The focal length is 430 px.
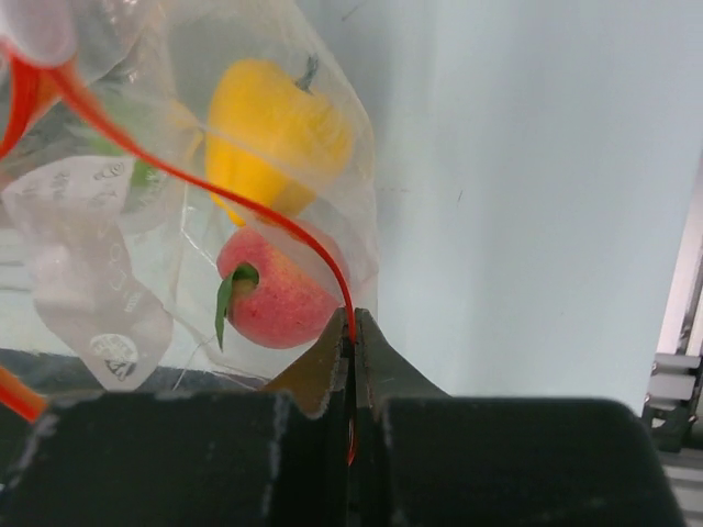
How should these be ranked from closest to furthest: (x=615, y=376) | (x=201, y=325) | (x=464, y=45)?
1. (x=464, y=45)
2. (x=615, y=376)
3. (x=201, y=325)

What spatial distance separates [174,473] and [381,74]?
0.328m

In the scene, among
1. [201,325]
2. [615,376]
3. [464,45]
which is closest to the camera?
[464,45]

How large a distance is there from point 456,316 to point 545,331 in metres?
0.072

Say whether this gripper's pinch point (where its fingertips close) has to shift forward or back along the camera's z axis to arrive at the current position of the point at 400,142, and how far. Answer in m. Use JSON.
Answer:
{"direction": "forward", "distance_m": 0.177}

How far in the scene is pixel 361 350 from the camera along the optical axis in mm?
103

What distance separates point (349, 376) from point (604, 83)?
31.0 cm

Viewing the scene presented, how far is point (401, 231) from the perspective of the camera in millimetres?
343

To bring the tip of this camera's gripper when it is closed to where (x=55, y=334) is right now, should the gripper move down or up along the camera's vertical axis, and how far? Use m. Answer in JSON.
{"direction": "down", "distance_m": 0.047}

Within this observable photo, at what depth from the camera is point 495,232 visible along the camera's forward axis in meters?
0.333

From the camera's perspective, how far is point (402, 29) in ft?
1.007

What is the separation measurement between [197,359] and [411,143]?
0.904 ft

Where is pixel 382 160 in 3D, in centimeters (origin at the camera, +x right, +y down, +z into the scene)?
(2.0, -8.1, 32.9)

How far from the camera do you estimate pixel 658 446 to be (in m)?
0.374

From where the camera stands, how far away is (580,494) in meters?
0.029

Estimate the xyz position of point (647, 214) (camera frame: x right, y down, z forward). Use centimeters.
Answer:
(21.5, -3.9, 31.4)

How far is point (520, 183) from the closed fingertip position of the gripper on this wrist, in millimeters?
226

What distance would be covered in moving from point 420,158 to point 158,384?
1.065 feet

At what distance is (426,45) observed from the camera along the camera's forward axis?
12.10 inches

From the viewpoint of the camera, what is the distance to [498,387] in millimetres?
365

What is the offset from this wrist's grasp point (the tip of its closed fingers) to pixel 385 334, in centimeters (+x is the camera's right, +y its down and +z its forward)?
(2.5, 4.1, 21.8)

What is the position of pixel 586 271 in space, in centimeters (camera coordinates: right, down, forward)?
(17.8, 0.4, 33.0)

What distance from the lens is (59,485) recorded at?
3.0cm

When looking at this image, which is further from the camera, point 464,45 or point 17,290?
point 17,290

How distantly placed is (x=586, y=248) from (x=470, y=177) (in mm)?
104

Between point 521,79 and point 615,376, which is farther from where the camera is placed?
point 615,376

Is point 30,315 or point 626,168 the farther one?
point 30,315
